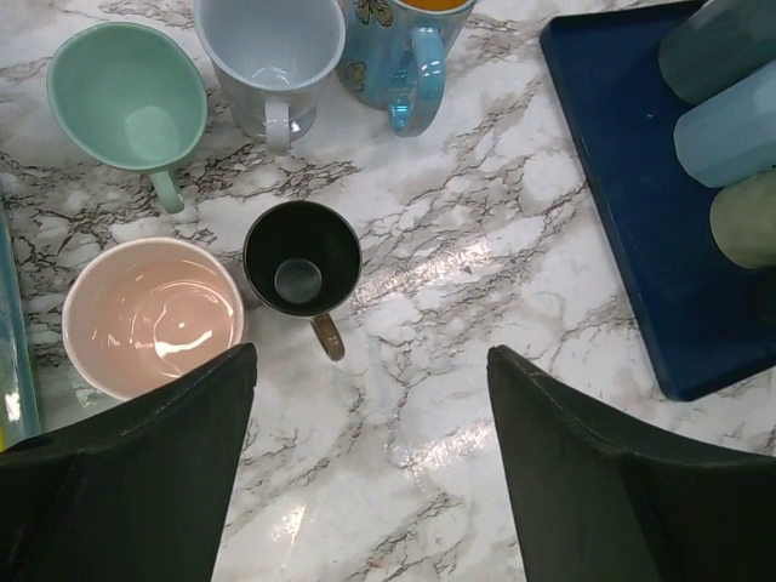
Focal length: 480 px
If the image were rotated by 180 degrees, would the green mug at (127, 100) lie to the left or right of the dark mug at (303, 249)?
Answer: right
Suppose the robot picks up the green mug at (127, 100), then the dark mug at (303, 249). Which way does its hand move between the picks, right or left?
Answer: right
Using the usual image convention with the origin at the top-left corner, which has a greater row index: the dark mug at (303, 249) or the green mug at (127, 100)?
Answer: the dark mug
Which way should the camera pan to bring the blue tray at (707, 340) to the centre of the view, right or left?
Answer: right
